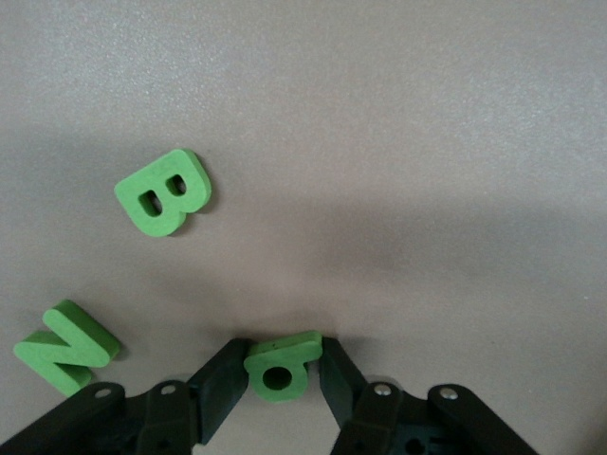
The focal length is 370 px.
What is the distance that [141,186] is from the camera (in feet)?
0.429

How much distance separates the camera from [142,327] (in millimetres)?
152

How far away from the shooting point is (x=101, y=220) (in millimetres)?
143

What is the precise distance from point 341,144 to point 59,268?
0.405ft

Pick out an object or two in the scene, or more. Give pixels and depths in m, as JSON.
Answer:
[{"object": "green letter", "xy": [282, 360], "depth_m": 0.143}]

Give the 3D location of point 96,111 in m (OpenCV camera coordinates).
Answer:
(-0.077, -0.044, 0.134)

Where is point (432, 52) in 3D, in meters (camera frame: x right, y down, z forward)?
(0.044, -0.062, 0.127)

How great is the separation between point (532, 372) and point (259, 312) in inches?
4.57

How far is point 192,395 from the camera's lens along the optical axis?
0.115 meters

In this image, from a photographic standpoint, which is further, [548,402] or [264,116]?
[548,402]

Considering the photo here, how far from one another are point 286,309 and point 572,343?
0.384 ft

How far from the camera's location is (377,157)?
13.5 cm

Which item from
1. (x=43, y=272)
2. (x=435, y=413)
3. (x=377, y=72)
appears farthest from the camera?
(x=43, y=272)

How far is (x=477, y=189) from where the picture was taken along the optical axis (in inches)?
5.36

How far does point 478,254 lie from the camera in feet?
0.464

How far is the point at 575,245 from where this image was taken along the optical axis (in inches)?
5.50

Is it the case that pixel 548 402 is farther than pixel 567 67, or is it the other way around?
pixel 548 402

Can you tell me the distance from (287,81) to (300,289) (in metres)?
0.078
